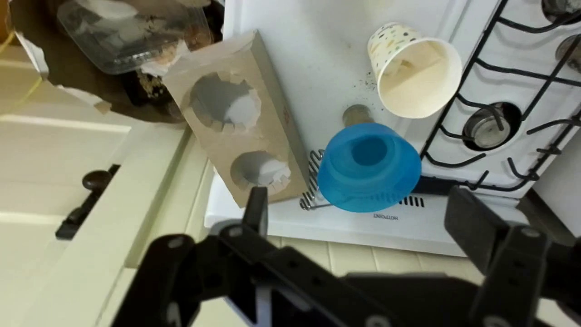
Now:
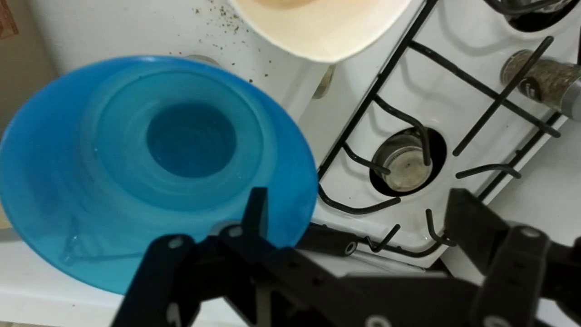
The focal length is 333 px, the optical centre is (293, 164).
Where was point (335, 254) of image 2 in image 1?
[442, 194]
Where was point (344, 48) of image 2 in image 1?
[431, 109]
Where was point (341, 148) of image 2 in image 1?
[439, 128]
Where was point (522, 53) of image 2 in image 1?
[570, 39]
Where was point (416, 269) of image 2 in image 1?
[511, 200]
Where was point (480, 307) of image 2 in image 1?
on the gripper
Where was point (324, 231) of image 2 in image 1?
[434, 180]
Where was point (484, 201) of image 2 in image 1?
[560, 145]
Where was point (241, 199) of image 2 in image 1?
[392, 172]
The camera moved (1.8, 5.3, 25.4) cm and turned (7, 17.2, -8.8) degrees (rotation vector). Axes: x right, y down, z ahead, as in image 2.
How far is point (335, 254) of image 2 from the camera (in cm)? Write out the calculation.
Match in image 1: (442, 194)
Lens distortion: small
Corrected for the turn = (442, 194) rotated by (-7, -17.2, 8.8) degrees = (327, 246)
Parallax in x = 327 - 335 = -8 px, too small to triangulate
Depth ≈ 39.6 cm
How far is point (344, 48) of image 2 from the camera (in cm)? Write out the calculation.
Match in image 1: (431, 109)
Lens distortion: small
Corrected for the turn = (431, 109) rotated by (-7, -17.2, 8.8) degrees = (327, 165)
Parallax in y = 165 - 48 = 117 px
Pixels from centre = 165 - 164 = 1 px
Depth = (focal length × move down - pixels from centre × move ahead) / parallax = (333 × 5.3 - 1 × 25.4) / 117 = (1764.9 - 25.4) / 117 = 1739.5 / 117 = 14.9 cm
